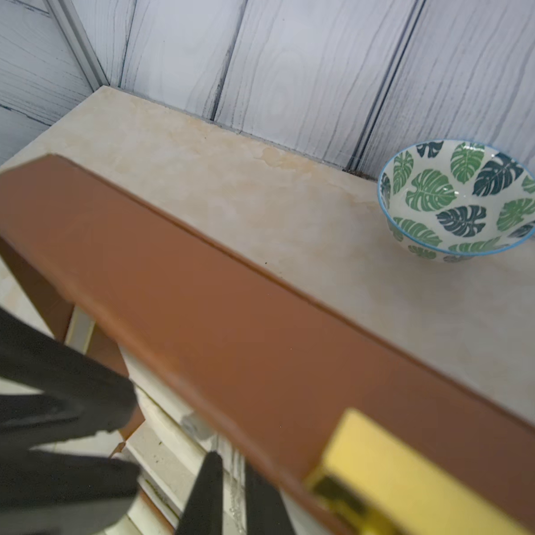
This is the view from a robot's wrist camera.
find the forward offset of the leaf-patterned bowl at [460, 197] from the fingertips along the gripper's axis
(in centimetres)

22.0 cm

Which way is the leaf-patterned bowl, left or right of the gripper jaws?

Right

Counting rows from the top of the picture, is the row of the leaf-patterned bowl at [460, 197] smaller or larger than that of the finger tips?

Smaller

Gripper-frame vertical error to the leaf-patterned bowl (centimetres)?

Up by 3.2 cm

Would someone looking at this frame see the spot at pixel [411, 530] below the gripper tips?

Yes

